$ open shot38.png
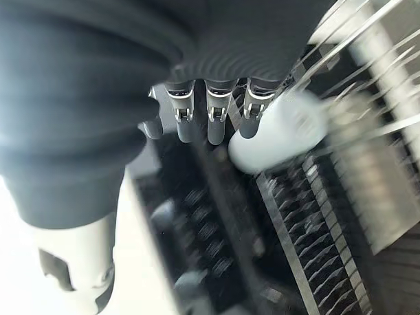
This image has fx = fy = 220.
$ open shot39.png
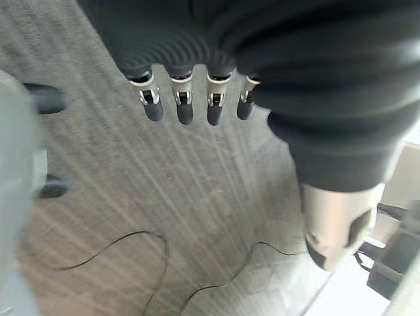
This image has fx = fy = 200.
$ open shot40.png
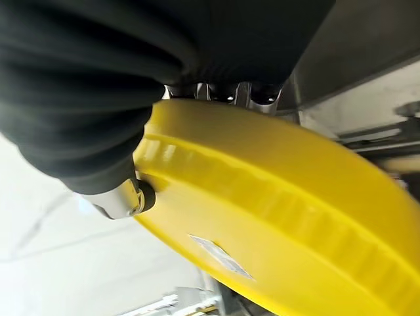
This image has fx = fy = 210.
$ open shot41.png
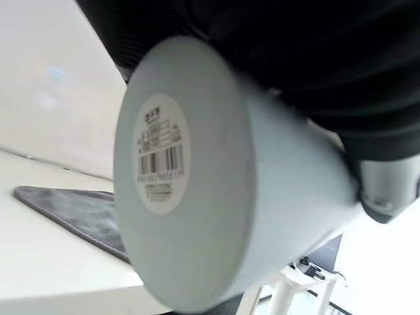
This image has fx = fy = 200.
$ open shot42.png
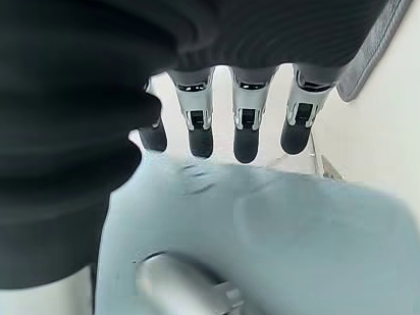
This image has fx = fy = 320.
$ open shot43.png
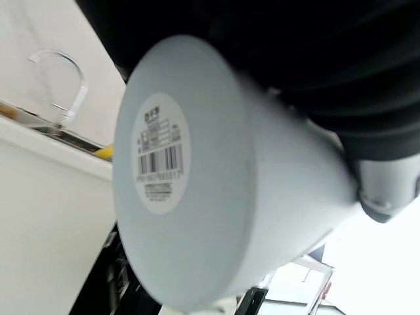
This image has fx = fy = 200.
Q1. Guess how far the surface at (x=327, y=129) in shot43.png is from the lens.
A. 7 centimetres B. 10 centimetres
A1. A.

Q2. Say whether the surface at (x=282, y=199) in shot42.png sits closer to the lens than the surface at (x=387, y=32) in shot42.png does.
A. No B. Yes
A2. B.

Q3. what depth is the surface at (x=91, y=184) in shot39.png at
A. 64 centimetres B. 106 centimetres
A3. A.

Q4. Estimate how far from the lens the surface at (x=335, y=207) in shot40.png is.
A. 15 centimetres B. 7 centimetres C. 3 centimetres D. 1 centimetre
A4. B.

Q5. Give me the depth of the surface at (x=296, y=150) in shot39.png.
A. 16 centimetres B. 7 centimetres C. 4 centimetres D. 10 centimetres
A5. B.

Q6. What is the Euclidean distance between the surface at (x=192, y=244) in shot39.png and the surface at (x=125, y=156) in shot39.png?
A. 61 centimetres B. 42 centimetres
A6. A.

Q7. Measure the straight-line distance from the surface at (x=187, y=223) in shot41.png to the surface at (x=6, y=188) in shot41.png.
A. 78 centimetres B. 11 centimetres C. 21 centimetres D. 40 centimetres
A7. D.

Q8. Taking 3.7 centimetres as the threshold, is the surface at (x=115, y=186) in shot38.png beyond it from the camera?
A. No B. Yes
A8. B.

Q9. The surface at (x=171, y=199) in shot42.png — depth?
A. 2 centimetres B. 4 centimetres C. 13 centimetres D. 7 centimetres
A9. C.

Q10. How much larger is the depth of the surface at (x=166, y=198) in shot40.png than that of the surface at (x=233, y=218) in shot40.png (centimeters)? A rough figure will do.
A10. 3 centimetres

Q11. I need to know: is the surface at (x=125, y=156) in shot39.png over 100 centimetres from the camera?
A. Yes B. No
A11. B.

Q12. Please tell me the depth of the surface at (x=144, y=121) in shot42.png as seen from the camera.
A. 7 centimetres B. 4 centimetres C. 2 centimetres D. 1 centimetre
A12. A.

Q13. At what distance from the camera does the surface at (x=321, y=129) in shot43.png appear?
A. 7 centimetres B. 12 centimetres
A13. A.

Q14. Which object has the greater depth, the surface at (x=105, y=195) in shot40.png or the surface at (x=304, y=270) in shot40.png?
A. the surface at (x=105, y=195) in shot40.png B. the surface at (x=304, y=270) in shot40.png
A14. B.

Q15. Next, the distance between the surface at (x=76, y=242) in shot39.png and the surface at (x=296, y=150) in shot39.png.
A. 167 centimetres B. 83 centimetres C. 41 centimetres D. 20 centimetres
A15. B.

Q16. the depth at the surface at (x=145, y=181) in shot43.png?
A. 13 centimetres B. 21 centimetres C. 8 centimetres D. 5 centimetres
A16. C.

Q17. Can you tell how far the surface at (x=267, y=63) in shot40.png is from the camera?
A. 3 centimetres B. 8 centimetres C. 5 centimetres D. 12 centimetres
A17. B.

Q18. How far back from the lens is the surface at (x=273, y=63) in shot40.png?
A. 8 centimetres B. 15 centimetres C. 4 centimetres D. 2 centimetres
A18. A.

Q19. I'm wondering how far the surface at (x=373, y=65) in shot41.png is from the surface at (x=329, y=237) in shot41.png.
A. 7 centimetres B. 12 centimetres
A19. A.

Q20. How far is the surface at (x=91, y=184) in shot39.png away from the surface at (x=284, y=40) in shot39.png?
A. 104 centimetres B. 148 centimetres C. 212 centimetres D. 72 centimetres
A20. D.

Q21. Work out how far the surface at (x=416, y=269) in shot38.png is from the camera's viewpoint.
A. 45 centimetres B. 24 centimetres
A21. A.

